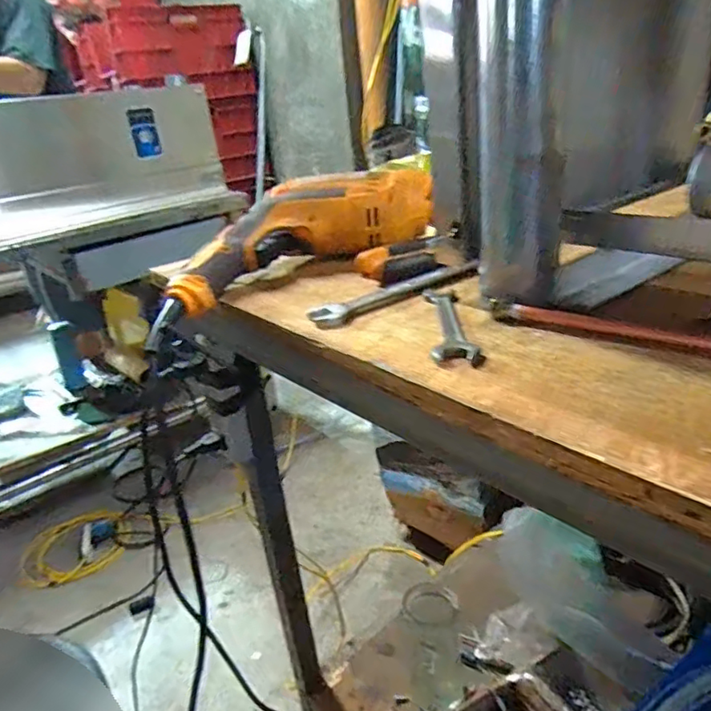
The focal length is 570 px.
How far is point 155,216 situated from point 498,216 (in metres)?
1.20

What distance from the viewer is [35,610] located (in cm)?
122.2

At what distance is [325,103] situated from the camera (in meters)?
1.94

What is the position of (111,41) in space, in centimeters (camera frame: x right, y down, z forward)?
(-94.9, -122.3, 224.2)

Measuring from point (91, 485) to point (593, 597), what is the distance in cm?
133.4

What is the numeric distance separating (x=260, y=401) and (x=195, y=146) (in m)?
1.19

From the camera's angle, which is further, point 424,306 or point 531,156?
point 424,306

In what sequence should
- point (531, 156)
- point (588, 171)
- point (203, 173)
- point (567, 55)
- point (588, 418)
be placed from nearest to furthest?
1. point (588, 418)
2. point (531, 156)
3. point (567, 55)
4. point (588, 171)
5. point (203, 173)

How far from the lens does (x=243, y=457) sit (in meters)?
0.62

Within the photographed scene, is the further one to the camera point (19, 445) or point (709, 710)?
point (19, 445)

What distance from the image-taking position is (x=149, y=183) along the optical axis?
1.55m

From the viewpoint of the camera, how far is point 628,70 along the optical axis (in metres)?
0.53

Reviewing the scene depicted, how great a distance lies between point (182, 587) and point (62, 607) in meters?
0.25

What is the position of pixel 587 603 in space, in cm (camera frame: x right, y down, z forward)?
(30.8, 32.9, 75.0)

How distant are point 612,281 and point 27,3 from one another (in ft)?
6.63

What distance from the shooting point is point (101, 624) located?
119.6 centimetres

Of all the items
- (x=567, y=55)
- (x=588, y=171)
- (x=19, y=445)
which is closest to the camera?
(x=567, y=55)

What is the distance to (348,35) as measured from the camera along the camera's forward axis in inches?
70.65

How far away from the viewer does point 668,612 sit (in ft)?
2.66

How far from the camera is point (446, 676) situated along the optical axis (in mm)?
696

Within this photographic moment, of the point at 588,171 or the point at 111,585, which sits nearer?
the point at 588,171

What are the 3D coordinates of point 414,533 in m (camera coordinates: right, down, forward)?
(0.135, 0.412, 1.315)

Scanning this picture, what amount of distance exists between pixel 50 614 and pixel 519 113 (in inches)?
53.10
